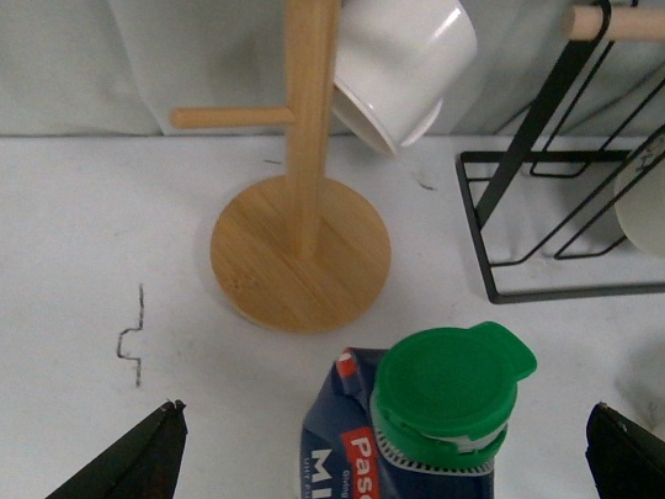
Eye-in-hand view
does the gripper need to shift right to line up with the cup seen at 404,49
=> yes
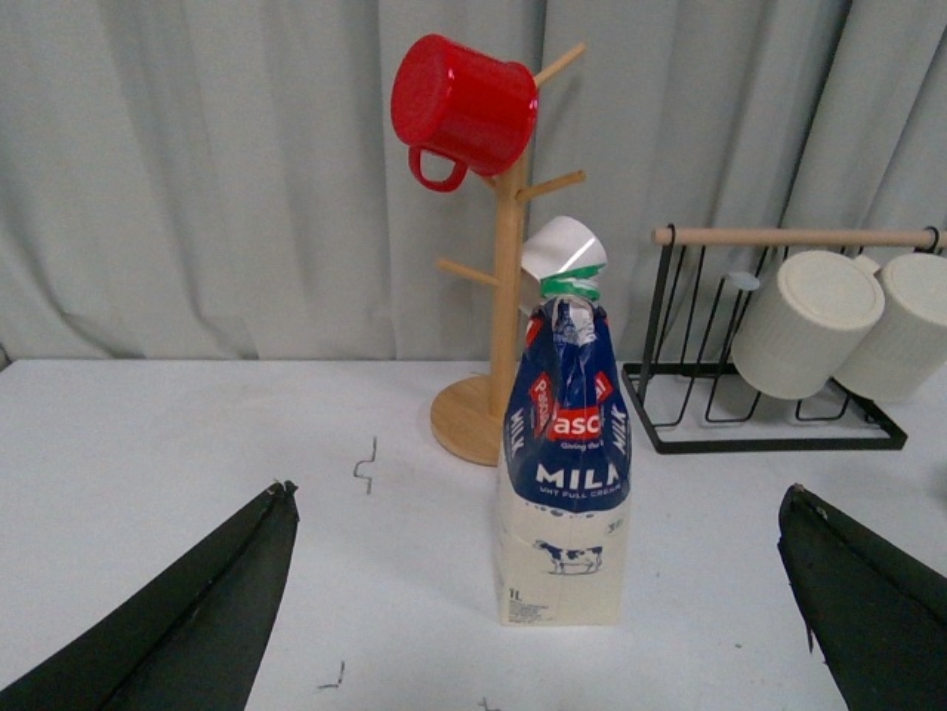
does the gripper need to shift right to line up with the cup seen at 465,104
=> no
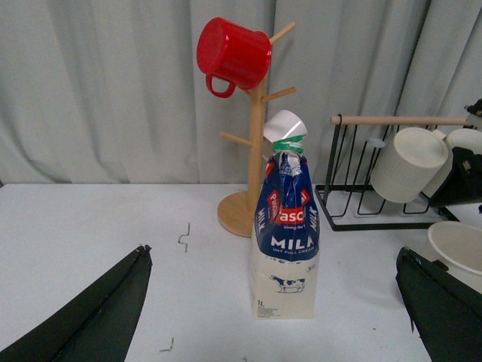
does the gripper need to shift right to line up with the cup seen at 233,53
=> no
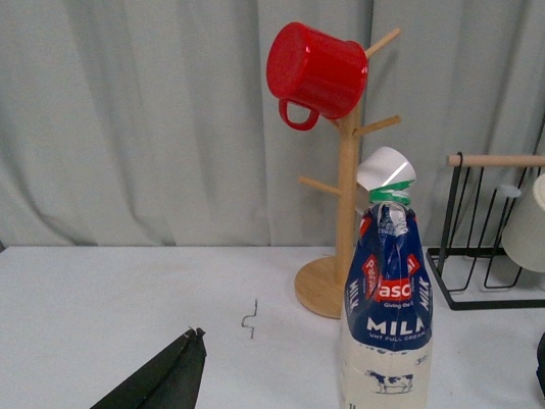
does the gripper need to shift right to line up with the cup seen at 316,70
=> no
